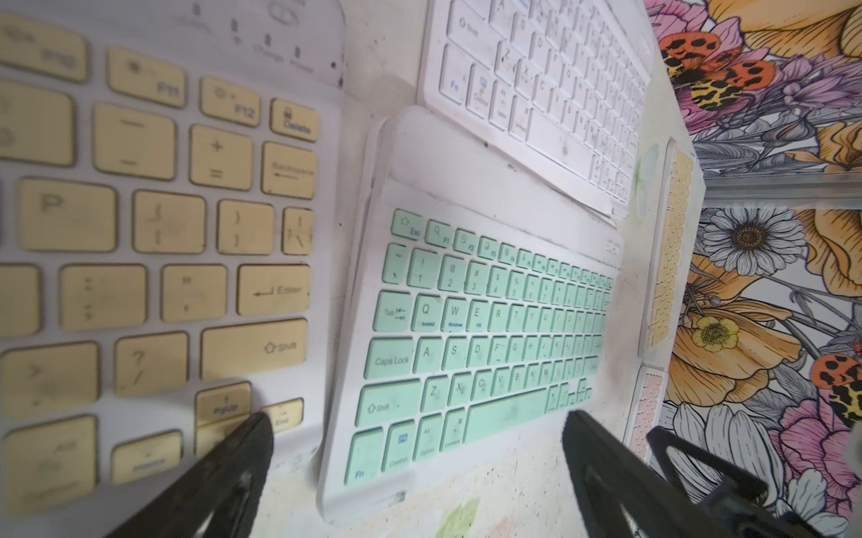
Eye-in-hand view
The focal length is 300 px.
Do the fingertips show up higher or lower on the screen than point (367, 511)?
higher

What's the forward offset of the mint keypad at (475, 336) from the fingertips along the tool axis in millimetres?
approximately 63 mm

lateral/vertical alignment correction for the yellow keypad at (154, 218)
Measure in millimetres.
left: 65 mm, up: 63 mm

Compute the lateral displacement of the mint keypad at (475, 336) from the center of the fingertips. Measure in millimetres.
right: 28 mm

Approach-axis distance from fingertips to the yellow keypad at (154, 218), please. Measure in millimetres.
approximately 7 mm

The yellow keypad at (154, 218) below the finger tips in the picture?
no

